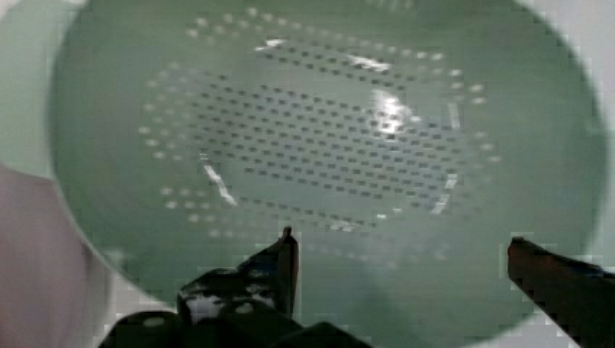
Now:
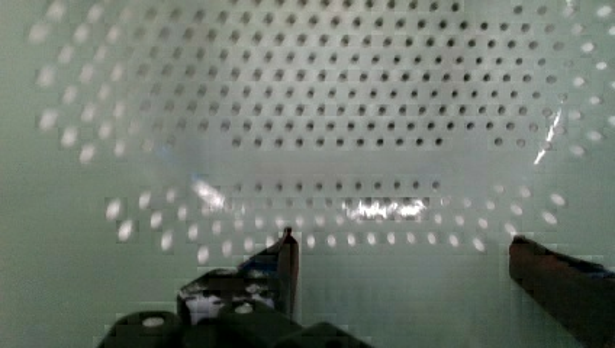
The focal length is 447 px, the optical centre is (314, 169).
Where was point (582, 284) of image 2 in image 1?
on the gripper
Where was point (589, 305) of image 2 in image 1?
on the gripper
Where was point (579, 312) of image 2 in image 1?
on the gripper
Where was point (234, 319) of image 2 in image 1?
on the gripper
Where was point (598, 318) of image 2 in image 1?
on the gripper
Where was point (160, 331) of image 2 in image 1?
on the gripper
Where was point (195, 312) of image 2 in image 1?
on the gripper
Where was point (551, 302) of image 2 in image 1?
on the gripper
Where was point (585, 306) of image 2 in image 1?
on the gripper
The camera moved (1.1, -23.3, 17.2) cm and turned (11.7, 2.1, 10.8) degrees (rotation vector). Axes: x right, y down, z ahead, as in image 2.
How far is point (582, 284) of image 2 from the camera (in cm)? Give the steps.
In image 1: it moves with the camera, so can't triangulate
Depth: about 12.8 cm
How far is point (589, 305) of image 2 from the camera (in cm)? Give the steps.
In image 1: it moves with the camera, so can't triangulate
Depth: about 12.4 cm
